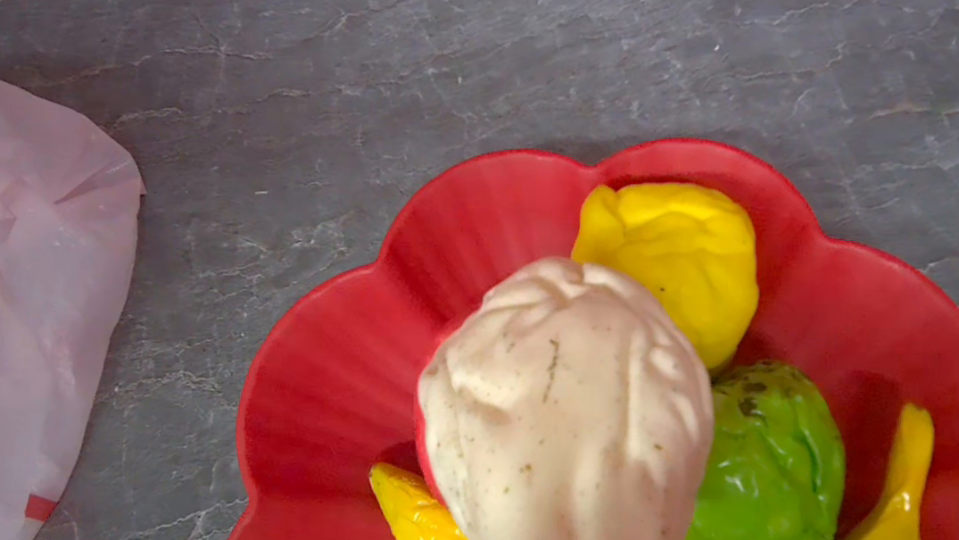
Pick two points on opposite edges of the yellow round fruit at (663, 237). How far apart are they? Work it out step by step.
Actual span ≈ 6.2 cm
Opposite edges: (601, 187), (755, 311)
Apparent span = √((755 - 601)² + (311 - 187)²) = 198 px
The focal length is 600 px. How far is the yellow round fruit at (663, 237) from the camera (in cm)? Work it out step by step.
Distance from the camera = focal length × actual span / apparent span = 600 × 6.2 / 198 = 18.8 cm
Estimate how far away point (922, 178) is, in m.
0.269
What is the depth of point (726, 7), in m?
0.311
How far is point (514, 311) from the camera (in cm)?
12.2
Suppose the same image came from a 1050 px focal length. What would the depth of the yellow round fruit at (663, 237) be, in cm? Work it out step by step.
Distance from the camera = focal length × actual span / apparent span = 1050 × 6.2 / 198 = 32.9 cm
